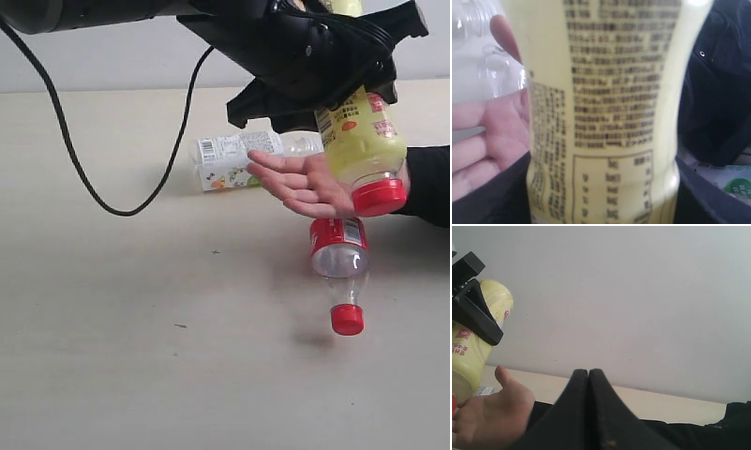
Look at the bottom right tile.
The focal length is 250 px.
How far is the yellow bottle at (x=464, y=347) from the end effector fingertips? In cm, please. 16.8 cm
